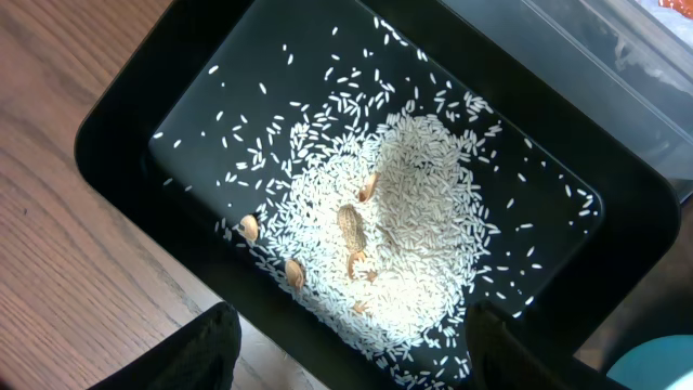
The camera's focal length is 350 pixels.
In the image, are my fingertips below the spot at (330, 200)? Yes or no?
Yes.
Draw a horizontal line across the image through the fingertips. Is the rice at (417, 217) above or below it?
In the image, the rice at (417, 217) is above the fingertips.
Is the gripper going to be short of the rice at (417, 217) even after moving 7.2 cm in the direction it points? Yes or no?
Yes.
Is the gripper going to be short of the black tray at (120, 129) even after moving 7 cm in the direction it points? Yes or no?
Yes.
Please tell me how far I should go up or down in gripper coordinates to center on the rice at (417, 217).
The up/down move of the end effector in its own frame that lines it up with the rice at (417, 217) is 3.1 cm down.
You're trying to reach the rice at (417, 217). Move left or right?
To reach the rice at (417, 217), the hand has to go right.
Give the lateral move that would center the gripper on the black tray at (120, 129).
The side-to-side move that centers the gripper on the black tray at (120, 129) is 13.2 cm left.
